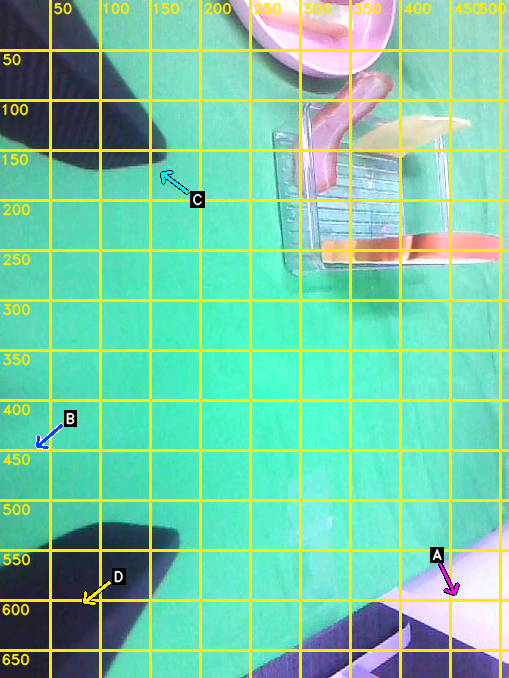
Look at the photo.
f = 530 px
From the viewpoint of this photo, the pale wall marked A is 65.4 cm away.
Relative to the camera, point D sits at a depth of 9.0 cm.
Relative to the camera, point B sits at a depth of 32.8 cm.
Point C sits 38.4 cm from the camera.
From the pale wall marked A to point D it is 67.3 cm.
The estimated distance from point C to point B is 20.4 cm.
